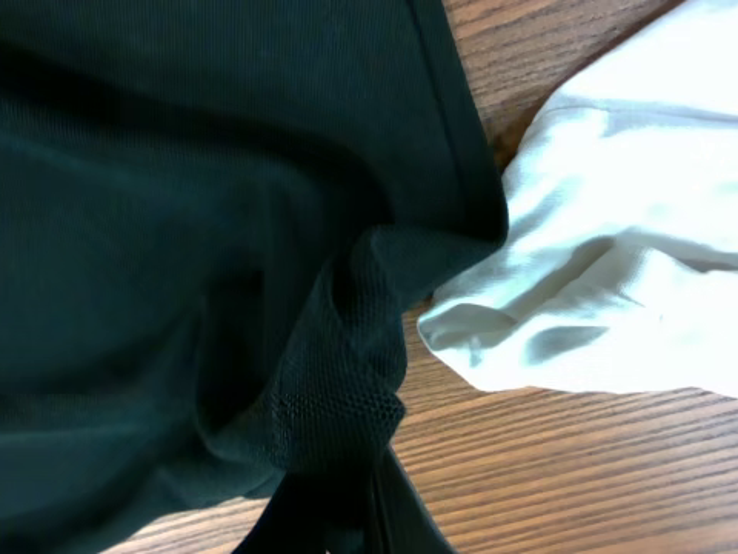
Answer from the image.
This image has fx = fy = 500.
Operator: What's the straight distance from the spot at (561, 39) over to the spot at (448, 26) in cm?
Robot: Roughly 3.1 cm in a straight line.
Operator: Estimate the camera's range to the spot at (263, 246). Measure in cm.
Robot: 15.3 cm.
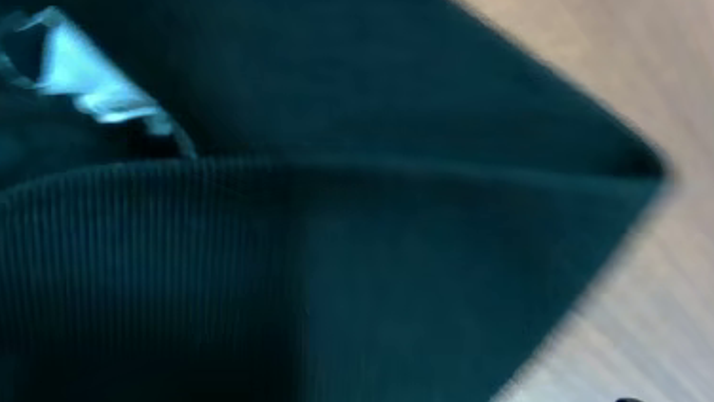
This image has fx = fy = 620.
Operator: What's the straight distance from the spot at (682, 245) over to the spot at (686, 6) in cm?
Robot: Roughly 14.3 cm in a straight line.
Operator: Estimate the camera's range to the spot at (684, 4). Measure in cm.
Robot: 38.3 cm.
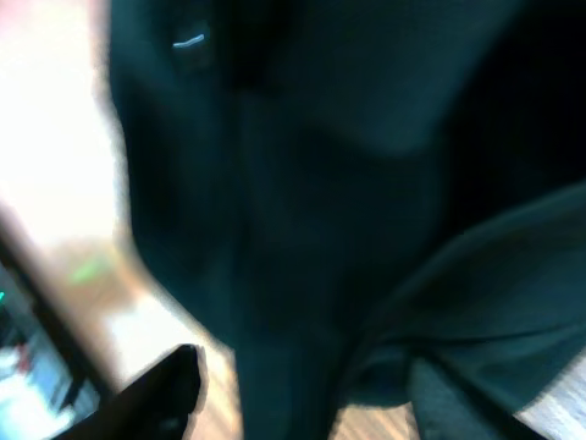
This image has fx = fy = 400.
Operator: What's the straight distance from the spot at (336, 137) over to the spot at (114, 351) in cm?
Robot: Roughly 26.3 cm in a straight line.
Operator: Estimate the camera's range to the spot at (336, 137). Measure in cm.
Robot: 15.7 cm.
